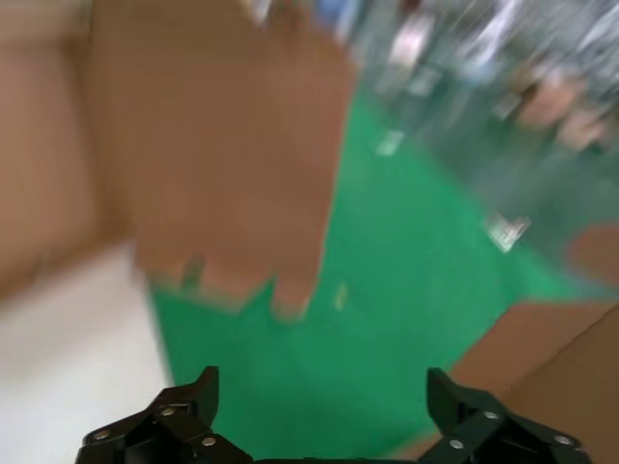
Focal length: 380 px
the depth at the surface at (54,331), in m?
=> 0.346
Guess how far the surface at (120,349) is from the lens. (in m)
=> 0.351
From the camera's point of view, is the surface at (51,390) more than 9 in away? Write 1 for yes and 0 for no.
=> 1
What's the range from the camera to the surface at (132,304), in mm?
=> 384
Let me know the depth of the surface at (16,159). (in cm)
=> 30.6
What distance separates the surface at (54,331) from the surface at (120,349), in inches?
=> 2.4
